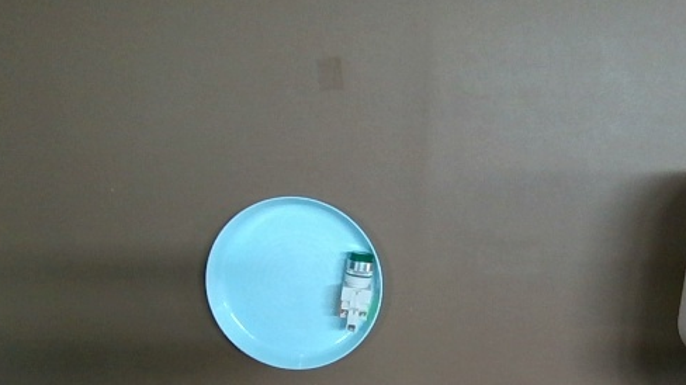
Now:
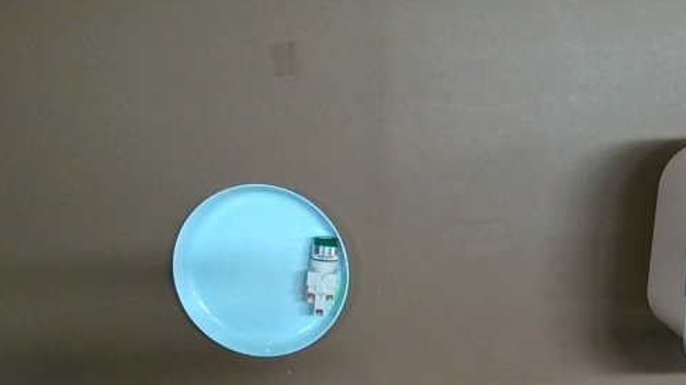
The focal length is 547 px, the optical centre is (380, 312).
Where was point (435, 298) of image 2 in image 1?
[465, 318]
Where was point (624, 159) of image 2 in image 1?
[661, 189]
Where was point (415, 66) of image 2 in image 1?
[459, 88]
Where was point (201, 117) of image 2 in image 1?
[243, 127]
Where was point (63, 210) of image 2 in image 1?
[98, 213]
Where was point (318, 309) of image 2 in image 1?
[350, 325]
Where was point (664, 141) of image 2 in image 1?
out of view
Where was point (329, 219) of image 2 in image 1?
[366, 235]
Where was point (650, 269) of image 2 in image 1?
[681, 298]
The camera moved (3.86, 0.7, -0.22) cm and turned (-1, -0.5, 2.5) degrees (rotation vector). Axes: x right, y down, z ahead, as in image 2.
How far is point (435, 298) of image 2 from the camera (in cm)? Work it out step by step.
Same point in image 1: (465, 318)
Lens distortion: small
Without the rotation = (465, 318) rotated by (1, 0.5, -2.5) degrees = (470, 305)
Shift in x = 470 − 435 = 35 px
Pixels from centre = 470 − 380 = 90 px
Depth = (focal length × move right − pixels from centre × move ahead) ÷ shift = (547 × 3.86 − 90 × (-0.22)) ÷ 35 = (2111.42 − (-19.8)) ÷ 35 = 2131.22 ÷ 35 = 60.9 cm
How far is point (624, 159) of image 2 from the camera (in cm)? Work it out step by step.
Same point in image 1: (661, 189)
Lens distortion: small
Without the rotation = (661, 189) rotated by (1, 0.5, -2.5) degrees = (662, 166)
Shift in x = 662 − 624 = 38 px
Pixels from centre = 662 − 380 = 282 px
Depth = (focal length × move right − pixels from centre × move ahead) ÷ shift = (547 × 3.86 − 282 × (-0.22)) ÷ 38 = (2111.42 − (-62.04)) ÷ 38 = 2173.46 ÷ 38 = 57.2 cm
